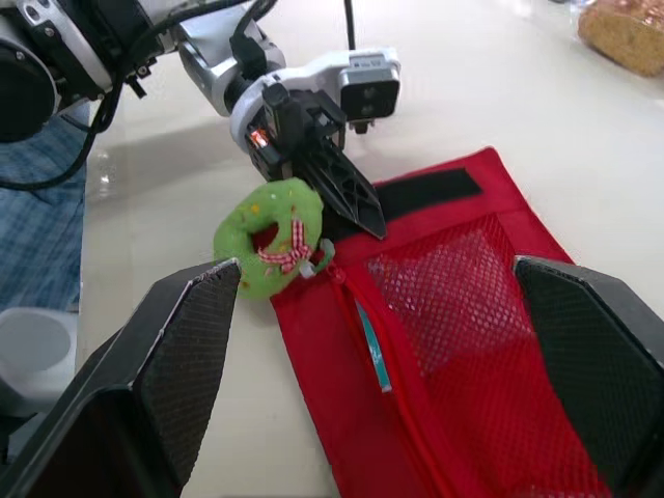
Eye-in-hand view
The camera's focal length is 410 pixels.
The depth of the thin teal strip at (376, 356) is 21.0 cm.
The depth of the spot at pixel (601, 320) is 6.8 cm.
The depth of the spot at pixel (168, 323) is 6.5 cm.
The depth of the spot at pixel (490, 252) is 25.3 cm.
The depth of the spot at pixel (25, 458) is 5.0 cm.
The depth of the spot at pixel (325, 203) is 24.9 cm.
